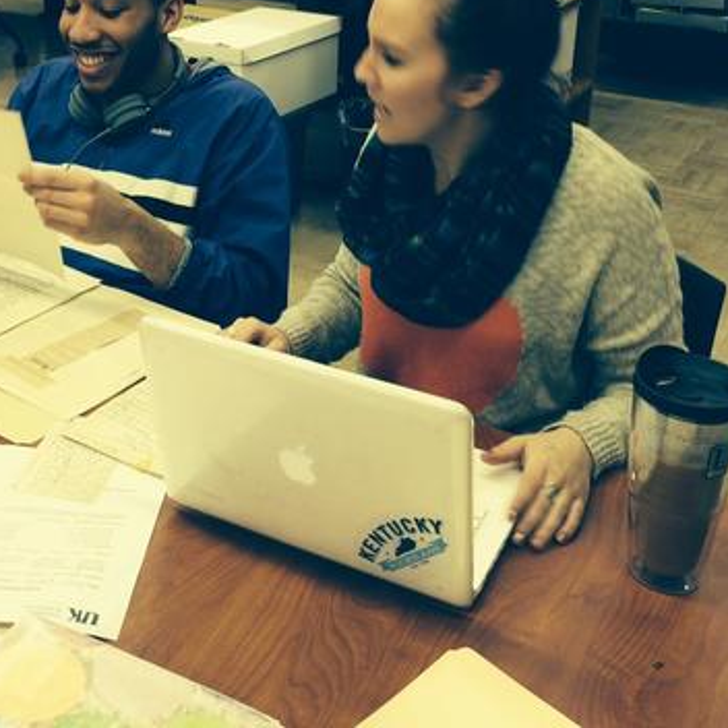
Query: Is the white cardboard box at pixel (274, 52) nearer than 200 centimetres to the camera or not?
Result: No
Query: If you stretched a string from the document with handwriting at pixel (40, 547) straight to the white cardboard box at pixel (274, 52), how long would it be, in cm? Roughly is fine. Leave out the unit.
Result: 202
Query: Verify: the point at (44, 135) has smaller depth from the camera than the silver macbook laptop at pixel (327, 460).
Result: No
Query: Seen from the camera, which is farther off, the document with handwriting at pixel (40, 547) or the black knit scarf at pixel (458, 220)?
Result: black knit scarf
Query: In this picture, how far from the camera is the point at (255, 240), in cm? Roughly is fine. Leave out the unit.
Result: 199
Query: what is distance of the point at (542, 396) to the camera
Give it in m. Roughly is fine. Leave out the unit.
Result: 1.75
